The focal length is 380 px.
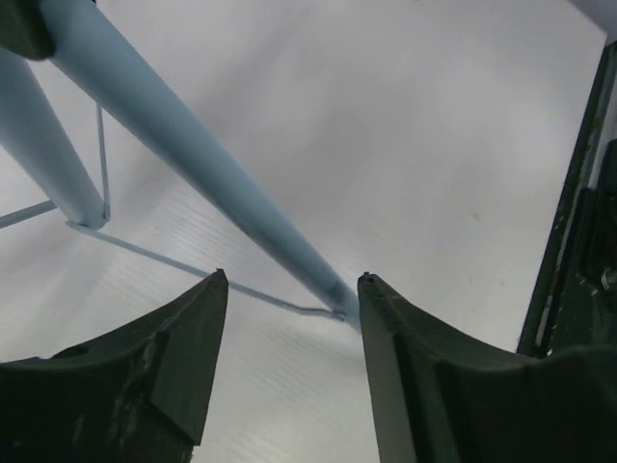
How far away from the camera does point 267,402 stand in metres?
0.260

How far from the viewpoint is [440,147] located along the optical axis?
37.0cm

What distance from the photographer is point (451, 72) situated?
0.401 m

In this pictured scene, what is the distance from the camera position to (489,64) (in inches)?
16.73

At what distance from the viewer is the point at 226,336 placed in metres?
0.262

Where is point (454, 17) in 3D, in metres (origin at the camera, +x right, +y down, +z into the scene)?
(0.164, -0.249, 0.426)

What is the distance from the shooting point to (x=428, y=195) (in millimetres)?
350

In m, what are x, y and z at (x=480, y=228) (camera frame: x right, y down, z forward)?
(0.163, -0.008, 0.361)

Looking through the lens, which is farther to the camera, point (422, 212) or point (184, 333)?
point (422, 212)

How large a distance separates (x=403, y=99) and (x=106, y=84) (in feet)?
1.133

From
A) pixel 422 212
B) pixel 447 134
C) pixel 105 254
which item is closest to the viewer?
pixel 105 254

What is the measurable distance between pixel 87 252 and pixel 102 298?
32mm

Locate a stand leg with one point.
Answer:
(193, 145)

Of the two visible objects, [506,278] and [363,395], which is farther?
[506,278]

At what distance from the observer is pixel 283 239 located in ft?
0.401

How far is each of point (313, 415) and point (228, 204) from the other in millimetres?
215

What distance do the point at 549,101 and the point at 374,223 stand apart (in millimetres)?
298

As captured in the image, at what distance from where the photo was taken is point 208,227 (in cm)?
27.6
